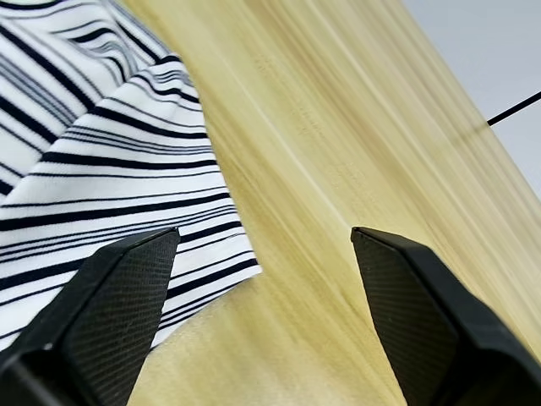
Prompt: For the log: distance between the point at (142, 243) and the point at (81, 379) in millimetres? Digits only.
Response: 34

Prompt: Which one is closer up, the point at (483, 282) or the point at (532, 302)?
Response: point at (483, 282)

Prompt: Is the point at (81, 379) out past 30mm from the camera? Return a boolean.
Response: True

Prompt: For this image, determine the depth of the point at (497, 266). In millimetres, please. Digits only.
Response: 327

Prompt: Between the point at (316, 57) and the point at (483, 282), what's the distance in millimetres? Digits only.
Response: 301

